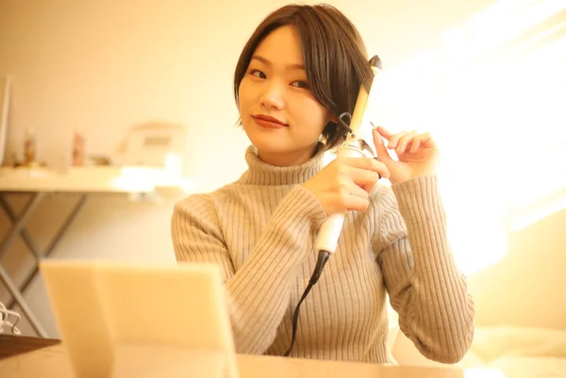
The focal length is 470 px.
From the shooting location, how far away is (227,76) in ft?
6.28

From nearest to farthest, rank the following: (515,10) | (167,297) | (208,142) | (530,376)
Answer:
(167,297) < (530,376) < (515,10) < (208,142)

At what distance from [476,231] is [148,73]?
145 cm

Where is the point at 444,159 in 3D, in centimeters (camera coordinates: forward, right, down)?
(165, 57, -11)

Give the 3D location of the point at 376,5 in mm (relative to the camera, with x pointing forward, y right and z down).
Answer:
(1770, 357, -697)

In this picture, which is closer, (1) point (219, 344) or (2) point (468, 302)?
(1) point (219, 344)

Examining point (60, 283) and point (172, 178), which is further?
point (172, 178)

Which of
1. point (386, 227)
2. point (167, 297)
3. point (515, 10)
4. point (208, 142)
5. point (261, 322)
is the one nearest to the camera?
point (167, 297)

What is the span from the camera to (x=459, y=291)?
645 millimetres

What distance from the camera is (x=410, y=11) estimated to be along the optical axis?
1735 mm

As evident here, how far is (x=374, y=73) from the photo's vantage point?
0.65 meters

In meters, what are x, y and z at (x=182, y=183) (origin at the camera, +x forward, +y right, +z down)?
(1.82, -0.39, -0.02)

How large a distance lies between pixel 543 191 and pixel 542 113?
266 millimetres

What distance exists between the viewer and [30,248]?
1.98 meters

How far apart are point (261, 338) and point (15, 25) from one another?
86.0 inches

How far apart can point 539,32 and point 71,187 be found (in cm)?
171

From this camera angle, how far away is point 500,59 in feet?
5.36

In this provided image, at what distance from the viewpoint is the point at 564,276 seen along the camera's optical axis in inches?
61.7

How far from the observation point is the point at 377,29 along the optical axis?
1763 mm

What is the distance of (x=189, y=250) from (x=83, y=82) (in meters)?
1.64

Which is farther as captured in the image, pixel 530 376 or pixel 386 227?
pixel 530 376

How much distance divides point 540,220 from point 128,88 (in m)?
1.69

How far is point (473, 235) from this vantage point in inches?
64.1
